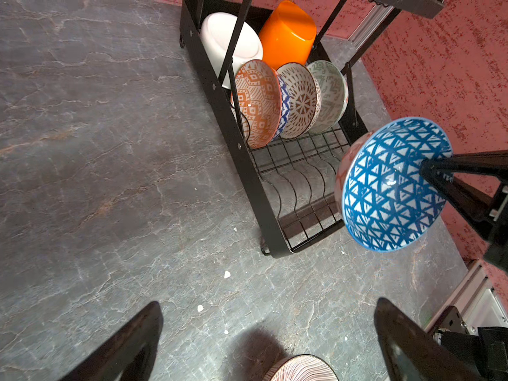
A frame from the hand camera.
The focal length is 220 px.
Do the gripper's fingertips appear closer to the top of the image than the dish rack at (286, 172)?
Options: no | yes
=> no
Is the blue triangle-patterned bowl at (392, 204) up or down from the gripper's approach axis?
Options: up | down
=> down
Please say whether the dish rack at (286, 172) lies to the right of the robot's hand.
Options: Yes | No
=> Yes
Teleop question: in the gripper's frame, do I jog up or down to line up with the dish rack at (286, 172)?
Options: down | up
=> down
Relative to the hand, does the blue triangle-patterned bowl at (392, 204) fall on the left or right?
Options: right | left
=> right
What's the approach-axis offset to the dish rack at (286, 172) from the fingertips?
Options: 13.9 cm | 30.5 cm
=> 30.5 cm
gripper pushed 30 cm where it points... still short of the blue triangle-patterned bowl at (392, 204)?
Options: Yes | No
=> No
